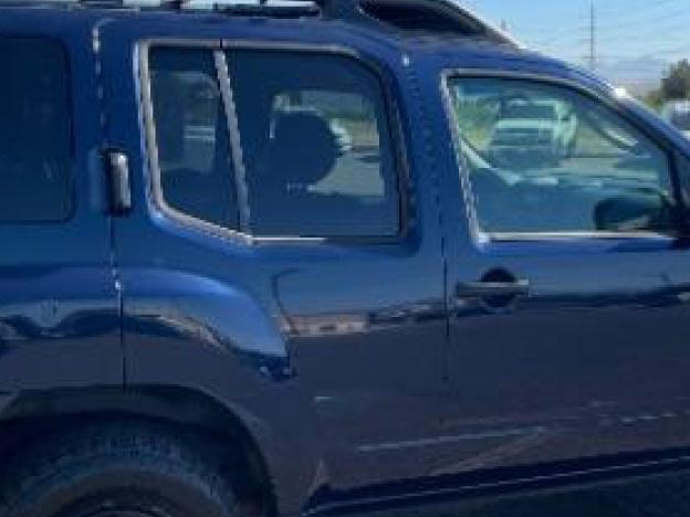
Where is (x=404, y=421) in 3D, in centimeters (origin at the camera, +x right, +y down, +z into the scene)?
(18, 50, 363)

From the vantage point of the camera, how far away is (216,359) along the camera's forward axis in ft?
10.7

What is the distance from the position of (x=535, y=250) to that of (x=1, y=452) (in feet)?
5.72

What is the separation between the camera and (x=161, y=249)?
3241 millimetres

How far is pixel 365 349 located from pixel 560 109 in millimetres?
1092

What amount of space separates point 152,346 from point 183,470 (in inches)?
15.1

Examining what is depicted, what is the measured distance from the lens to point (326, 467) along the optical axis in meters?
3.55

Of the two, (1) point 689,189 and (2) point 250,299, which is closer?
(2) point 250,299

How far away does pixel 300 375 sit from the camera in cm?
342

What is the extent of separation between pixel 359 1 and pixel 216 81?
64cm

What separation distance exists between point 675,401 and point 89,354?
2.06 metres

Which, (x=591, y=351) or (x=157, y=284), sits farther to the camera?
(x=591, y=351)

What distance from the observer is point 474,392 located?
371cm

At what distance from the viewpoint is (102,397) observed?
324 cm

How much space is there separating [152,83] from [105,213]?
1.40ft

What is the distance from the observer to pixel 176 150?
338 cm

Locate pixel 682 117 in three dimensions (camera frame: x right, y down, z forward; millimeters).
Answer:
(8086, -3345, 29195)

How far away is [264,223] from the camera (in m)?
3.46

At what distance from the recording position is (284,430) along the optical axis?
11.2ft

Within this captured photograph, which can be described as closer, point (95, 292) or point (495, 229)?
point (95, 292)

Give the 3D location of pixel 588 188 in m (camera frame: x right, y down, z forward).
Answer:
(0.81, -0.23, 4.02)
